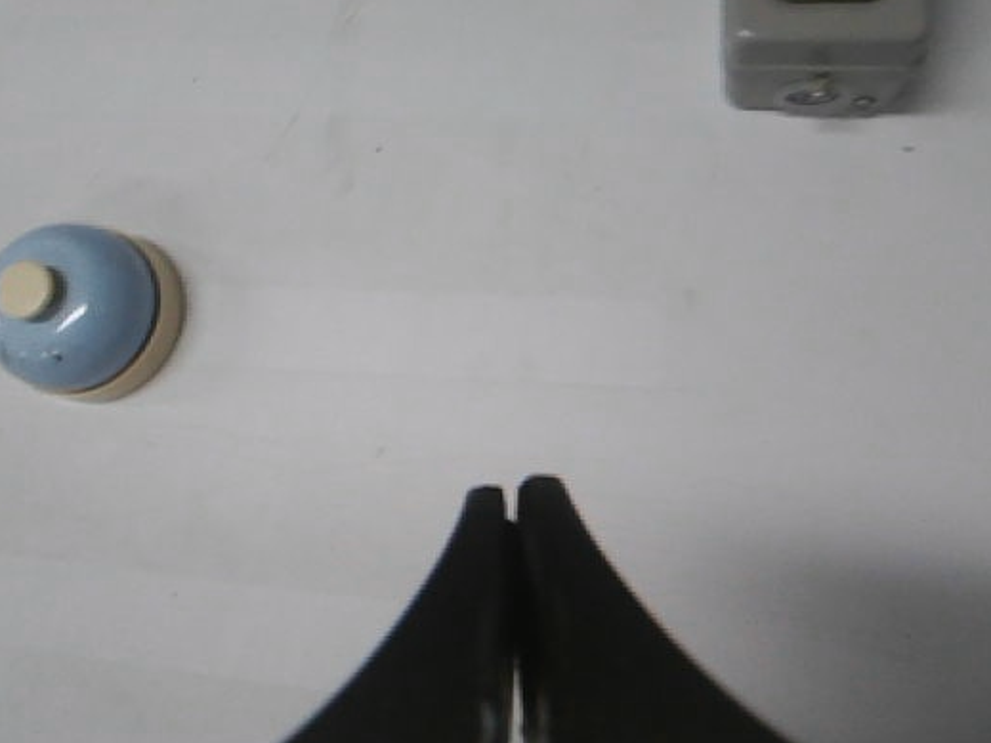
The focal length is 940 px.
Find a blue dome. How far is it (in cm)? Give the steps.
Pixel: (86, 329)
Endpoints: (40, 386), (93, 228)
Size in the image = sqrt((93 - 40)^2 + (386 - 228)^2) = 167 px
Physical size: about 5.5 cm
Depth = focal length * physical size / size in the image = 940 * 5.5 / 167 = 31.0 cm
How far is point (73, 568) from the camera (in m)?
0.321
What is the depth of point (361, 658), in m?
0.302
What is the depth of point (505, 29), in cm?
35.1
